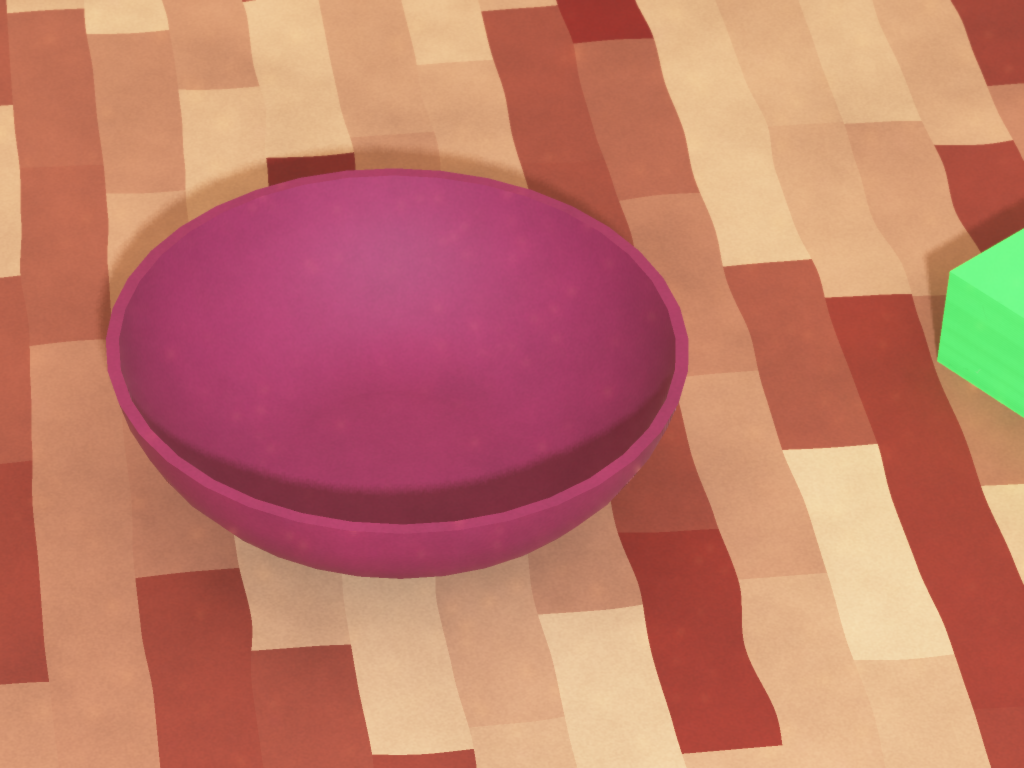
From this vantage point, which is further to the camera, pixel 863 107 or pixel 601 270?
pixel 863 107

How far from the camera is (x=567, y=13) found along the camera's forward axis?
0.980m

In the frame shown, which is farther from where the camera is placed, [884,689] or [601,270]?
[601,270]

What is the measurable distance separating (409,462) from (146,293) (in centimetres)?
7.4

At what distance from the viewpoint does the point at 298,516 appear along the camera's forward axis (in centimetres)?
74.9

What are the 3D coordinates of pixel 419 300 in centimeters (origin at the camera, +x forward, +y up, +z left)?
(85.3, 2.1, 2.3)

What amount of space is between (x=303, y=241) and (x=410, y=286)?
0.029 m

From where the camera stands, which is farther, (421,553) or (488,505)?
(488,505)

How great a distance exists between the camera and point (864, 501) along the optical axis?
32.35 inches

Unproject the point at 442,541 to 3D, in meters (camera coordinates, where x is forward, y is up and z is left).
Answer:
(0.750, -0.034, 0.015)

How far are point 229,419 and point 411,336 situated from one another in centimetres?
5.4

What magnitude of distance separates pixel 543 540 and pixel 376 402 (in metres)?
0.086

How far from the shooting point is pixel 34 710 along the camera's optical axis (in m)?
0.759

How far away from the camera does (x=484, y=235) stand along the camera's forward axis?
33.44 inches

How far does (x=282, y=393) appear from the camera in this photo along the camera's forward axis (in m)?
0.838

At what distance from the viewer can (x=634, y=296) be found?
2.705 ft

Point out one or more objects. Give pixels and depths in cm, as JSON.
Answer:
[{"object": "bowl", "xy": [397, 368], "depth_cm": 84.8}]

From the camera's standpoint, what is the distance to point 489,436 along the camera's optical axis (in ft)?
2.721
